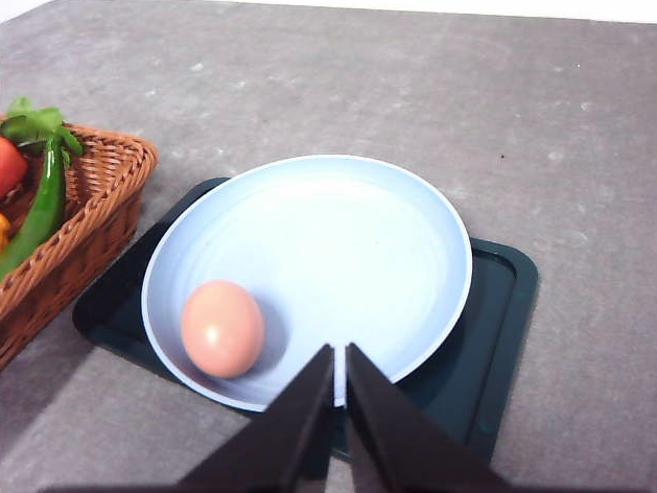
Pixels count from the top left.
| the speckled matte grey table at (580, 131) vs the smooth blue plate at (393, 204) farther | the speckled matte grey table |
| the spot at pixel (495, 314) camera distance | 10.8in |
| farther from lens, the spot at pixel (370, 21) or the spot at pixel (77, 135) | the spot at pixel (370, 21) |
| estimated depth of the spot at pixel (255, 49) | 22.7in |
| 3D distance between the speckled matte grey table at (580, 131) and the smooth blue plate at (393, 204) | 7.4in |
